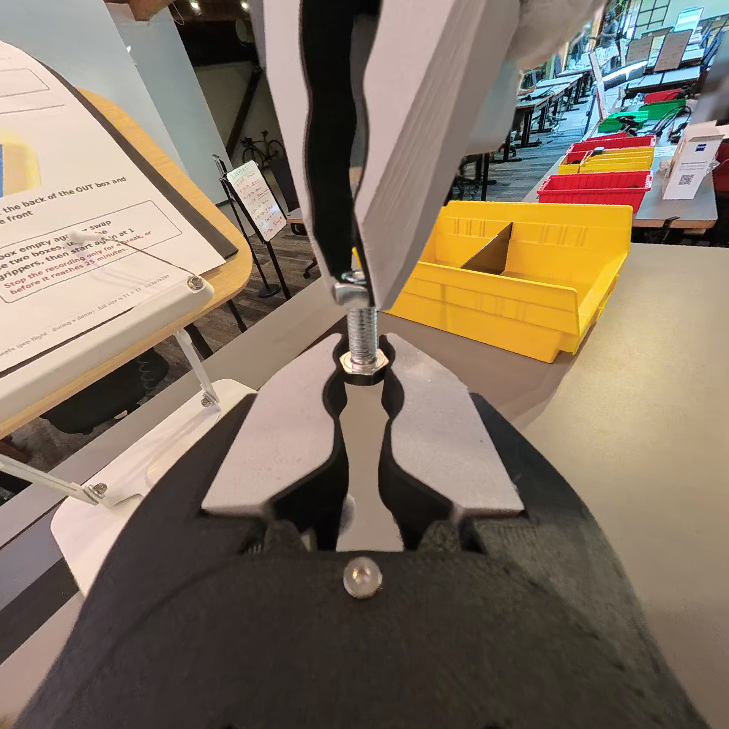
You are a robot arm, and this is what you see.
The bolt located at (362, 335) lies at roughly one hundred one millimetres from the camera.
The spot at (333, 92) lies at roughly eighty-one millimetres from the camera.
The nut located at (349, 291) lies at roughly ninety millimetres from the camera.
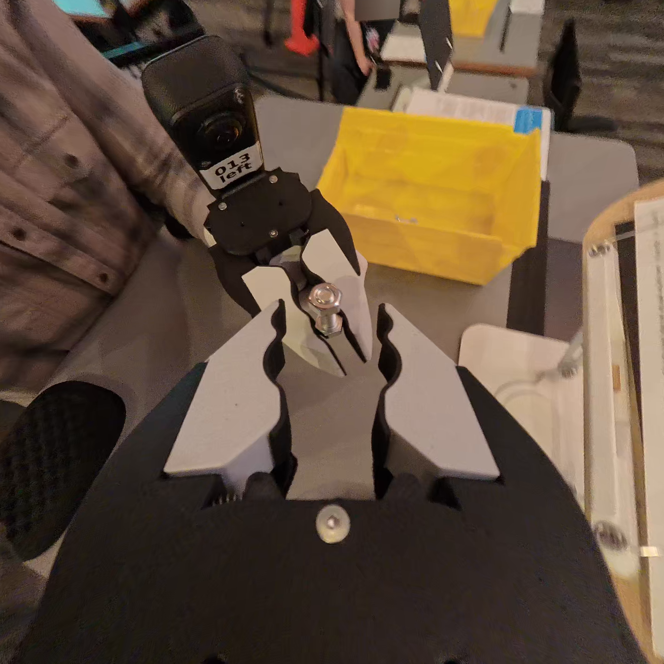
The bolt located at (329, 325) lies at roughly one hundred sixty-eight millimetres from the camera.
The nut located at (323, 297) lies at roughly one hundred forty-nine millimetres from the camera.
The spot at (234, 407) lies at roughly seventy-six millimetres from the camera.
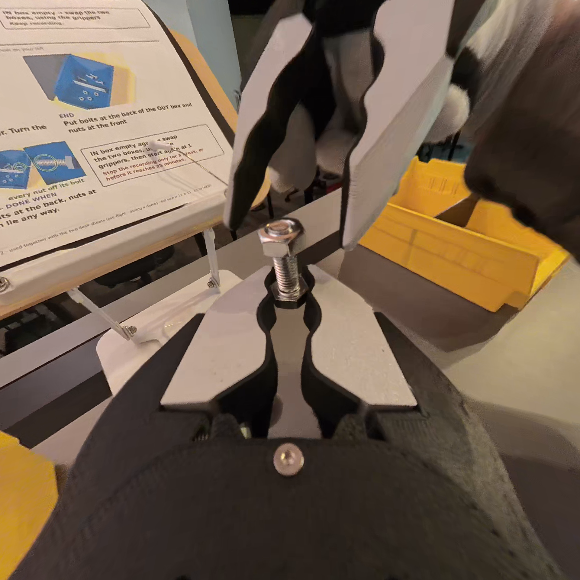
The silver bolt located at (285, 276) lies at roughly one hundred one millimetres from the camera.
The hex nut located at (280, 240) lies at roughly eighty-six millimetres from the camera.
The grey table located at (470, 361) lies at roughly two hundred eighty millimetres from the camera.
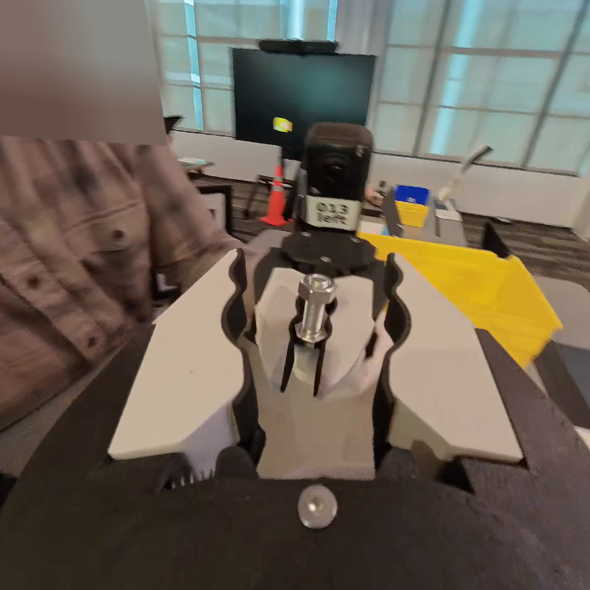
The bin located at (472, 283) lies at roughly five hundred fifty-nine millimetres from the camera.
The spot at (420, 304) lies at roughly ninety-seven millimetres from the camera.
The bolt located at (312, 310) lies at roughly one hundred fifty-eight millimetres from the camera.
